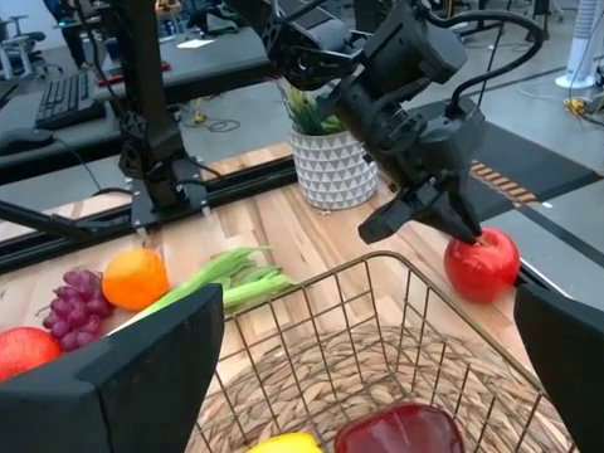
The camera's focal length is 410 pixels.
If this photo were mirrored horizontally, on which side of the red apple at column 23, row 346 would the gripper appear, right or left?
Options: left | right
left
Pulling the red apple to centre it in the picture: is the trailing edge its left or right side?
Options: right | left
left
